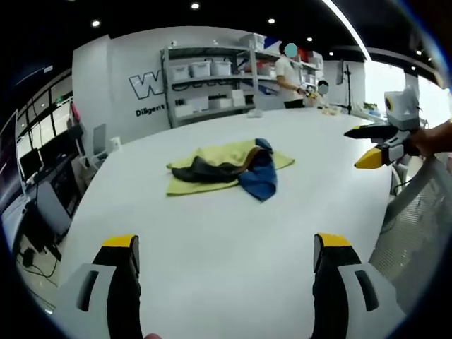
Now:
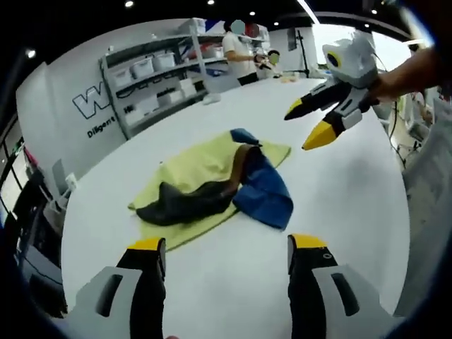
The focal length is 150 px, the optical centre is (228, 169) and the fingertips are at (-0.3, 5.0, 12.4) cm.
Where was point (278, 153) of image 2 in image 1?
[283, 161]
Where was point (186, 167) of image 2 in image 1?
[217, 152]
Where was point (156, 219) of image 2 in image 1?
[185, 176]
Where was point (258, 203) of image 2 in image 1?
[253, 183]
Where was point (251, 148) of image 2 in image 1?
[260, 150]
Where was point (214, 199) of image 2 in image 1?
[227, 173]
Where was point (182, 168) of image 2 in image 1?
[214, 152]
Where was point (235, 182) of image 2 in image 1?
[244, 168]
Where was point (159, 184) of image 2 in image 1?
[194, 157]
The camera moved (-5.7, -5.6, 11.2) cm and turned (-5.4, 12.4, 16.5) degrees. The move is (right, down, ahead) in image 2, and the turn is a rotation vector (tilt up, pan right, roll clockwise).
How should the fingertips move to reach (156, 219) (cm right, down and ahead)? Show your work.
Same point in image 1: (185, 176)
Lens distortion: too large to triangulate
Estimated depth ≈ 21.9 cm
Right of the camera ≈ -12.0 cm
Down from the camera ≈ 8.3 cm
Offset = (right, down, depth) - fingertips = (-12.0, 8.3, 21.9) - (-0.3, 5.0, 12.4) = (-11.7, 3.3, 9.5) cm
Between the fingers? no
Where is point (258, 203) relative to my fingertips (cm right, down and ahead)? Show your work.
Same point in image 1: (253, 183)
Lens distortion: small
Without the rotation = (253, 183) rotated by (5.4, -12.4, -16.5) degrees = (222, 166)
Shift in y = 166 - 203 = -37 px
Pixels from centre = 166 - 169 = -3 px
Depth = (focal length * move down - pixels from centre * move ahead) / shift = (150 * (-5.6) - (-3) * 11.2) / (-37) = (-840 - (-33.6)) / (-37) = -806.4 / (-37) = 21.8 cm
Right of the camera ≈ 4.4 cm
Down from the camera ≈ 5.1 cm
Offset = (right, down, depth) - fingertips = (4.4, 5.1, 21.8) - (-0.3, 5.0, 12.4) = (4.7, 0.1, 9.4) cm
Between the fingers? no
